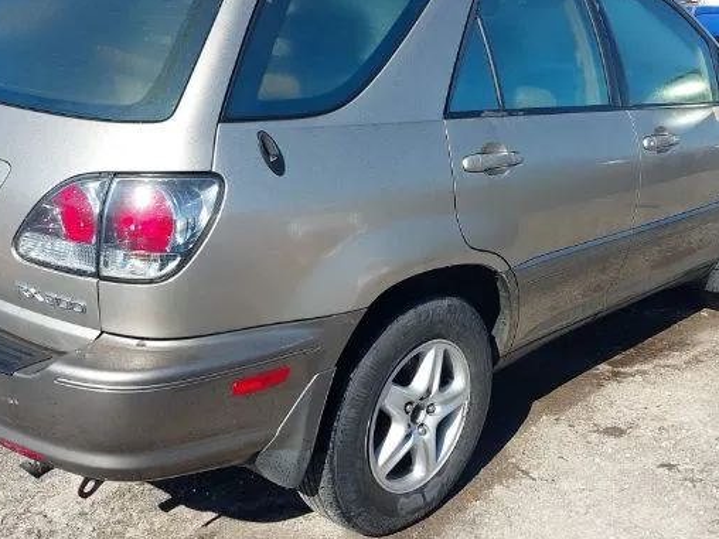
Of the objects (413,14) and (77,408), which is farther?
(413,14)

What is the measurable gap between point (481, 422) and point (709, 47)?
231 cm

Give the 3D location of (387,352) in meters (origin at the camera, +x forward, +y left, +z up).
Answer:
(2.82, -0.08, -0.25)

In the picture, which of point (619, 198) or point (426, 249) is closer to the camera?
point (426, 249)

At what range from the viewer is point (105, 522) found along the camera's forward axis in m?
3.19

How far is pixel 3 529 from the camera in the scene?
3151 millimetres

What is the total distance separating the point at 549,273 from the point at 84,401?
173 cm

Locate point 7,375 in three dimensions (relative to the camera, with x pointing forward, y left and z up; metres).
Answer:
(2.41, 0.86, -0.26)

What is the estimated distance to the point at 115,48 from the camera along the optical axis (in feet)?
8.29

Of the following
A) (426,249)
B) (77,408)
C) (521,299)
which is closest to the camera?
(77,408)

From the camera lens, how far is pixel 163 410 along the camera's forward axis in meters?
2.36

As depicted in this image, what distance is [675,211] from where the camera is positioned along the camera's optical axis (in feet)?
13.2

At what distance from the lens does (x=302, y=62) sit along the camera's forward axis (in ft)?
8.50

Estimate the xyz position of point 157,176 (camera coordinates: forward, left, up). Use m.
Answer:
(2.29, 0.48, 0.22)

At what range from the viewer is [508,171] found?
3.08m

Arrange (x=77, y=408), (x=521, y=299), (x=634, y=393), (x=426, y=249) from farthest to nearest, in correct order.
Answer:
(x=634, y=393) → (x=521, y=299) → (x=426, y=249) → (x=77, y=408)

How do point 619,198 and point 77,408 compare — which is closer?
point 77,408

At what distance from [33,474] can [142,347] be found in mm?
1013

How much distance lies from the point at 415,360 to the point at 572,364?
168cm

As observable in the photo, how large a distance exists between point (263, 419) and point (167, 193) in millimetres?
676

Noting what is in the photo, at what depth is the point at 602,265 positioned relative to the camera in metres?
3.65

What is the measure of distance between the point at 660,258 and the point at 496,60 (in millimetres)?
1406

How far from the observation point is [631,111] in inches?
146
